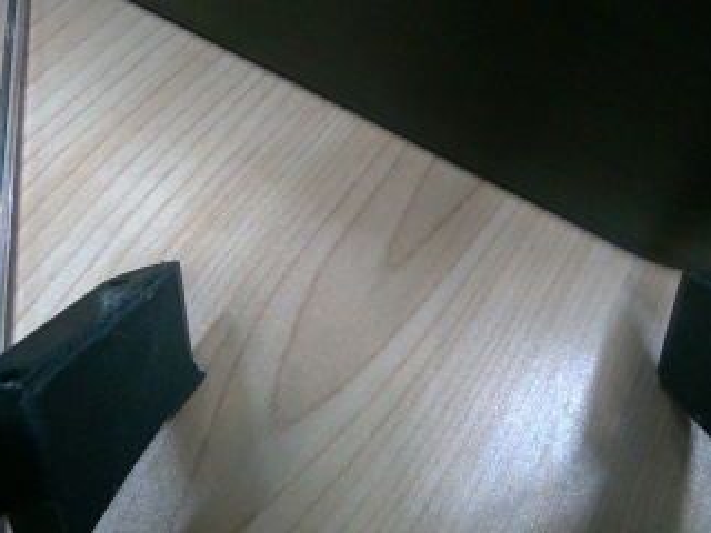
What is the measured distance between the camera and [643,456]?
0.09m

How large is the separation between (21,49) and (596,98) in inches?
5.81

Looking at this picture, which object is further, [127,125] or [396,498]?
[127,125]

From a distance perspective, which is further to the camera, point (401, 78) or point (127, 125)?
point (127, 125)

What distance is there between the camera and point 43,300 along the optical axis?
0.10 m

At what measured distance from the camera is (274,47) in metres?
0.12

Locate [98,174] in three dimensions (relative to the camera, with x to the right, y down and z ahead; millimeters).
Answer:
(-61, -22, 118)

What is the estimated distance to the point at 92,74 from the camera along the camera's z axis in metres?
0.13

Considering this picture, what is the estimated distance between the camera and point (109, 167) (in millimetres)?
118

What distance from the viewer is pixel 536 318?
9.8 cm

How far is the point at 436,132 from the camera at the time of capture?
10.8 cm

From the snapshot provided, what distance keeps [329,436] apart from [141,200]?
0.227 ft

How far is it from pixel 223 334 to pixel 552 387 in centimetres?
6.6

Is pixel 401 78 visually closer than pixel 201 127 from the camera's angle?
Yes

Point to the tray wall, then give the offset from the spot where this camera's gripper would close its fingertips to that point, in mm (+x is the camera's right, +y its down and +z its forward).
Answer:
(576, 109), offset (23, -35, -31)

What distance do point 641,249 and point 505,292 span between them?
0.100 feet

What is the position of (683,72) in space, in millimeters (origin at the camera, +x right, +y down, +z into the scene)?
(47, -28, 66)

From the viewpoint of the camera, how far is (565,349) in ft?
0.31
